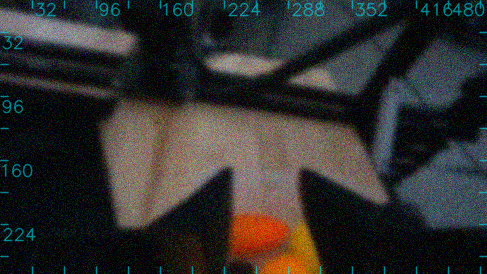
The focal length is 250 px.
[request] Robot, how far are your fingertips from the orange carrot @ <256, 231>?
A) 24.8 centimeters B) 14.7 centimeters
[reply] B
